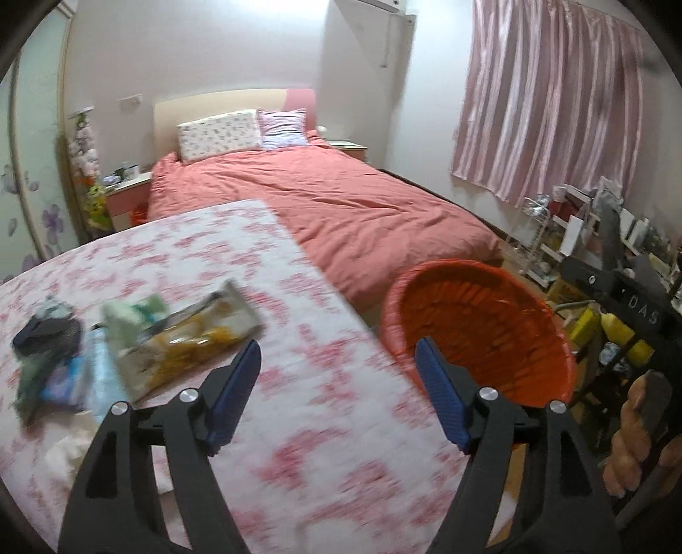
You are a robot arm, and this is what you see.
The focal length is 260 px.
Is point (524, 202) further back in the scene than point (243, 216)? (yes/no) yes
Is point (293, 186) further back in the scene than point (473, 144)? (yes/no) no
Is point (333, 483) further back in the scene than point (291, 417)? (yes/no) no
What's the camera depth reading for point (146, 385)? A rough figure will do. 16 centimeters
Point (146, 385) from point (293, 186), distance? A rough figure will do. 125 centimeters
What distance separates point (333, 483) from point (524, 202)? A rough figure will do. 226 centimeters
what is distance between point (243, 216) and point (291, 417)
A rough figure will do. 34 centimeters
